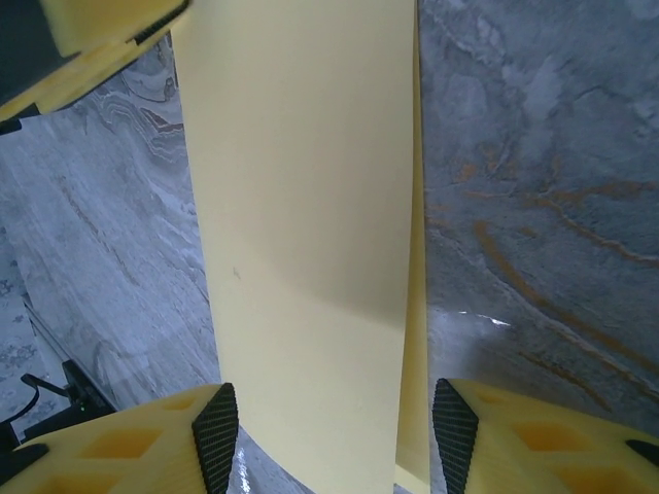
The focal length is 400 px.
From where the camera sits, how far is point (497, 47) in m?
0.071

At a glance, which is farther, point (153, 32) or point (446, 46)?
point (153, 32)

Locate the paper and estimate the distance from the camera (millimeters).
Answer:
(300,205), 118 millimeters

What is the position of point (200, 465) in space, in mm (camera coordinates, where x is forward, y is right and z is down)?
(71, -23, 39)

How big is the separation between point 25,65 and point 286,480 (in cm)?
18.0

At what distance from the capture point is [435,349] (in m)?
0.101

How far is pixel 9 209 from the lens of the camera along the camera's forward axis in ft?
1.504

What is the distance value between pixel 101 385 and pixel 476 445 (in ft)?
1.433

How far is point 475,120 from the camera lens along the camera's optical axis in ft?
0.254

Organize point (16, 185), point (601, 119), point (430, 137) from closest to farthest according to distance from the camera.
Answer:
point (601, 119)
point (430, 137)
point (16, 185)

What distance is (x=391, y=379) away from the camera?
114mm

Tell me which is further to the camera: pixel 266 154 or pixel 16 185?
pixel 16 185

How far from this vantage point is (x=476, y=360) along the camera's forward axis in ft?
0.307

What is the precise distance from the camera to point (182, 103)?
0.474 ft

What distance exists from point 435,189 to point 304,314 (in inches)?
2.57

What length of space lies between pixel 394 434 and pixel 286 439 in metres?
0.065

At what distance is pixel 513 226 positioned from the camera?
7.9cm

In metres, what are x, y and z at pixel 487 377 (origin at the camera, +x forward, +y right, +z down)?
(0.093, 0.036, 0.030)
